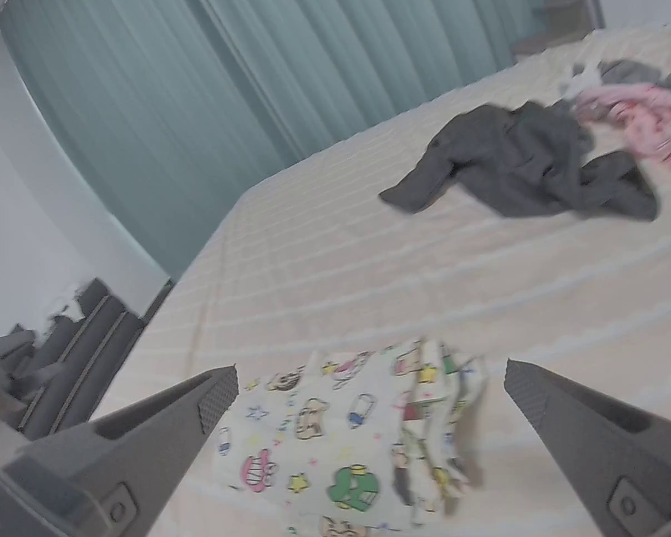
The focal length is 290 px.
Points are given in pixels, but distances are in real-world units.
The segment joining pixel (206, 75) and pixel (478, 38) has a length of 1501 millimeters.
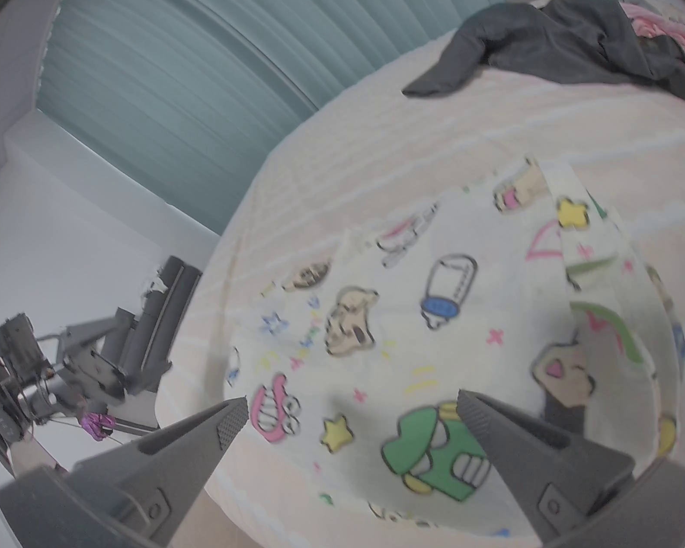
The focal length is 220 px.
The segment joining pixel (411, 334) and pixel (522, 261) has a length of 62 millimeters.
